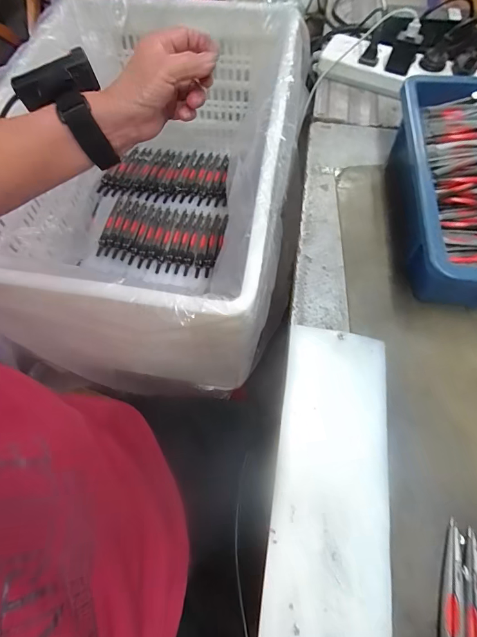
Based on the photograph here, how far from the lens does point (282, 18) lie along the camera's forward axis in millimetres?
485

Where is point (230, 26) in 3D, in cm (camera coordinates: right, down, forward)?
(-1.3, -42.5, 51.4)

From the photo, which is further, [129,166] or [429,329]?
[129,166]

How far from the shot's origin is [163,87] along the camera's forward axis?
30.2cm

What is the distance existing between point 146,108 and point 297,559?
39.5cm

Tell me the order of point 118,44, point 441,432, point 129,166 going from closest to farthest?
point 441,432, point 118,44, point 129,166

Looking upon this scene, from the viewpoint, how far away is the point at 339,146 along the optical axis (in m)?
0.493

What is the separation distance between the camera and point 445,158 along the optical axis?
1.373 feet

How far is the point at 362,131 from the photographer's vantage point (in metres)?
0.511

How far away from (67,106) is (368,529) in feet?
1.416

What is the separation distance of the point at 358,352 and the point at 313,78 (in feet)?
1.554

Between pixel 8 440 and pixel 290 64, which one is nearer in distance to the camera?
pixel 8 440

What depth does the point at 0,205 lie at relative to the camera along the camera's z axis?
31.3cm

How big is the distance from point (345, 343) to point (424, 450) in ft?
0.373

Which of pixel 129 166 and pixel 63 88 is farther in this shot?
pixel 129 166

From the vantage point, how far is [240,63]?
1.803 ft

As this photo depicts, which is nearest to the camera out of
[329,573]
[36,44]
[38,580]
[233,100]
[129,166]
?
[38,580]

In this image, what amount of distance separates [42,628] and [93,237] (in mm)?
530

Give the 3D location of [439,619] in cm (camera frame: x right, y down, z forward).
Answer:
(14.7, 22.1, 28.7)

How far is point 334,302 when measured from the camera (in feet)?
1.315

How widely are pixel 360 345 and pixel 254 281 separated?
140 mm

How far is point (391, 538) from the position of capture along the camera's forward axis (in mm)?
312

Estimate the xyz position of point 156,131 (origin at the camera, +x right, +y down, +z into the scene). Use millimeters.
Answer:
(-79, -180, 338)
